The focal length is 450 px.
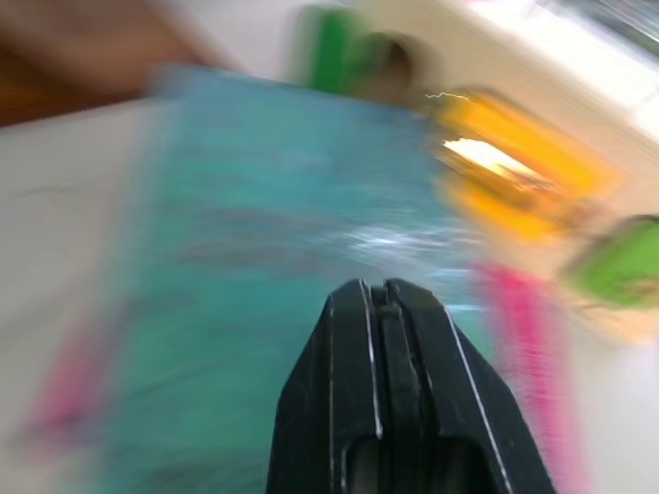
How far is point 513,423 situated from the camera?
0.194 ft

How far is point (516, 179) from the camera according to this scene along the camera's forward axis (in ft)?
0.863

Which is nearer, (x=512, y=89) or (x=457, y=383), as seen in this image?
(x=457, y=383)

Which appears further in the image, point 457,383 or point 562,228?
point 562,228

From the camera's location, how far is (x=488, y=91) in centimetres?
25.3

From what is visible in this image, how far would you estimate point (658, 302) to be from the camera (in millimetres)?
261

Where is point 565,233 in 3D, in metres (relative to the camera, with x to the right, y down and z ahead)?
(0.146, -0.008, 0.272)

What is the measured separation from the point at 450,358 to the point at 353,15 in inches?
10.17

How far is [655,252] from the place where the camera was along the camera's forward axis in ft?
0.803

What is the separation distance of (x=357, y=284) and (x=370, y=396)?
0.031 m

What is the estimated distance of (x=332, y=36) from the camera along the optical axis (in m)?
0.273

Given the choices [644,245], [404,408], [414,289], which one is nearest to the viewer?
[404,408]

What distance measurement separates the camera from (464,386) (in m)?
0.062

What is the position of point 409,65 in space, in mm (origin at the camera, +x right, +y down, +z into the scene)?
(49, -111, 272)

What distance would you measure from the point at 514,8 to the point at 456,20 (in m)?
0.046

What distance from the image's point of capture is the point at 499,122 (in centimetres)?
25.2

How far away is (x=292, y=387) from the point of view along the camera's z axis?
65 millimetres

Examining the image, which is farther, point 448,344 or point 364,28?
point 364,28

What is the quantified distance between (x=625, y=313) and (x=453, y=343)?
10.54 inches

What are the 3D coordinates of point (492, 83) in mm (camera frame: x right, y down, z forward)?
(92, -93, 251)

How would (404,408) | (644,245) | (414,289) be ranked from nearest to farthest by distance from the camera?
1. (404,408)
2. (414,289)
3. (644,245)

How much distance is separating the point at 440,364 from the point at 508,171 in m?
0.226
